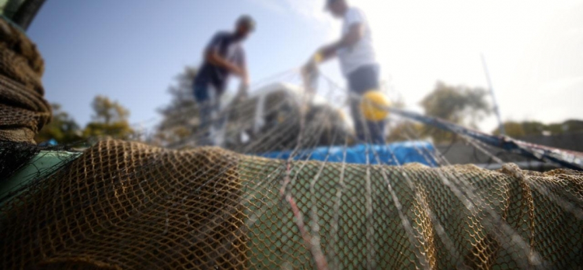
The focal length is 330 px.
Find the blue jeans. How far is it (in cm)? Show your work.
Position in the image: (359, 88)
Opposite edges: (362, 67), (370, 142)
Size in the image = √((370 − 362)² + (142 − 67)²) = 75 px
True size ≈ 88.0 cm
Depth = focal length × true size ÷ size in the image = 330 × 88.0 ÷ 75 = 387.2 cm
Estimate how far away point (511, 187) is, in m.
1.717
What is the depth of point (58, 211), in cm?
152.5
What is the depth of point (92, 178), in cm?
161.9
